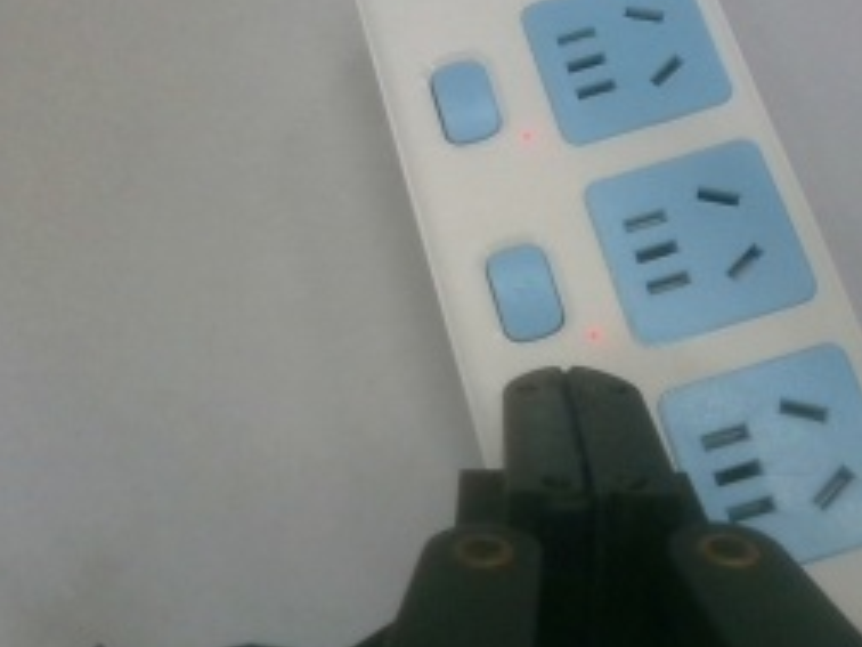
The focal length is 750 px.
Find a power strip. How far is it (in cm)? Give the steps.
Position in the image: (627, 248)
Opposite edges: (463, 369), (813, 221)
Size in pixels = sqrt((813 - 463)^2 + (369 - 221)^2) = 380 px
Real size: about 6.8 cm
Depth = focal length * real size / size in pixels = 750 * 6.8 / 380 = 13.4 cm
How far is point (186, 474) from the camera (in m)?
0.16
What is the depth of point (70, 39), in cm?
18.8
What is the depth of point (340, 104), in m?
0.18
